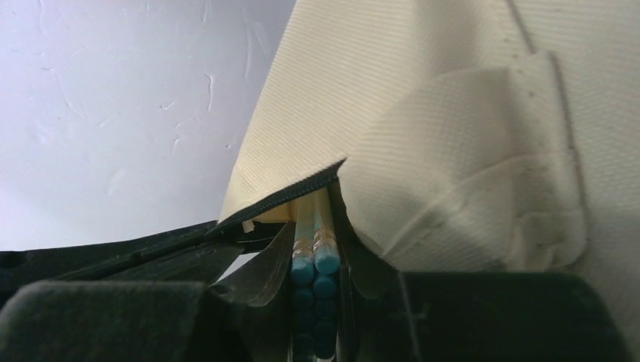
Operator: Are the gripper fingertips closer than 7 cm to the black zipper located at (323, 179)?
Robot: yes
